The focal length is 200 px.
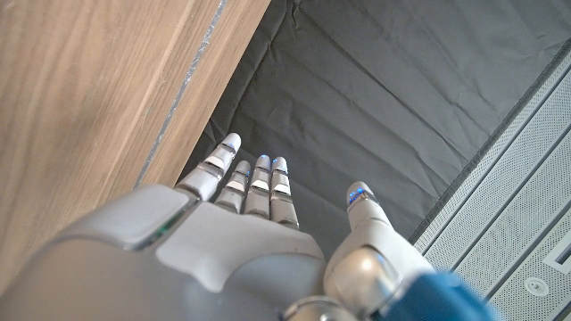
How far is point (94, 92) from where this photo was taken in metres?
0.178

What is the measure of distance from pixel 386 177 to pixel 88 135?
72.0 centimetres

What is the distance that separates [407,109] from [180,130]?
25.54 inches

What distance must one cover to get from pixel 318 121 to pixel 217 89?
30.1 centimetres

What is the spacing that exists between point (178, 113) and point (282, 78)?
1.045ft

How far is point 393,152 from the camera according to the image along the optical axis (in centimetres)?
66.2

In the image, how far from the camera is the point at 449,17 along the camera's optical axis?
1.919 feet

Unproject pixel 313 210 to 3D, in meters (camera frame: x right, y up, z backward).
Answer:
(0.085, -0.137, -0.684)

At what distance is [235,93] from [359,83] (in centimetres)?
37.1

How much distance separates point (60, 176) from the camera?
0.627 feet

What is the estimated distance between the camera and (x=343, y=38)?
573 mm

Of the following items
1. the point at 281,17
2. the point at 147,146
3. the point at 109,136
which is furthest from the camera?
the point at 281,17

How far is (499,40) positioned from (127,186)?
102.8 cm

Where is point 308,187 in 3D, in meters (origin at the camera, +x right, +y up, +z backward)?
(0.064, -0.062, -0.662)

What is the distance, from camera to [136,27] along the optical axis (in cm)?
18.3

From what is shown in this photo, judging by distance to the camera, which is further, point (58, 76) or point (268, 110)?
point (268, 110)

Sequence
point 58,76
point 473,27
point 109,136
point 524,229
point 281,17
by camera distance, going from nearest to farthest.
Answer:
point 58,76
point 109,136
point 281,17
point 473,27
point 524,229

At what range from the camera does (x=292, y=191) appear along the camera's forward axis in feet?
2.167

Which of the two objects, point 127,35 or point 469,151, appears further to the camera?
point 469,151

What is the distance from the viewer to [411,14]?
57.5 cm

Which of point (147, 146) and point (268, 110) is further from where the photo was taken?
point (268, 110)

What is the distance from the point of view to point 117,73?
0.623ft

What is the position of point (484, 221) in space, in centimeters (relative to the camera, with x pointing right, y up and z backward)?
(119.1, -30.3, -121.4)
